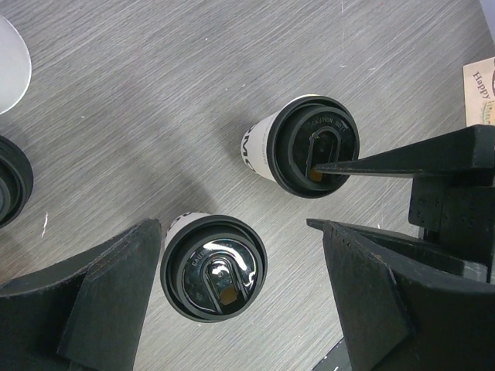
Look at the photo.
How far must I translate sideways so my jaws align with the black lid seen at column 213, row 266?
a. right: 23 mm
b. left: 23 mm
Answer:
b
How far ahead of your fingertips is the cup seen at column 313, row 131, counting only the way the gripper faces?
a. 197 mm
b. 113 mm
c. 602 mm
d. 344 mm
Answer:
b
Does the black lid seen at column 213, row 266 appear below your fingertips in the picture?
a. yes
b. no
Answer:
a
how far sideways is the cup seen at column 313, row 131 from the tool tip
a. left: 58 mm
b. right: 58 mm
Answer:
b
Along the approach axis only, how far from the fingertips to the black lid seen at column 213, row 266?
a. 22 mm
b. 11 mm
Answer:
a
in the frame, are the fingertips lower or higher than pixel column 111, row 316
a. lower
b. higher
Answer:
b
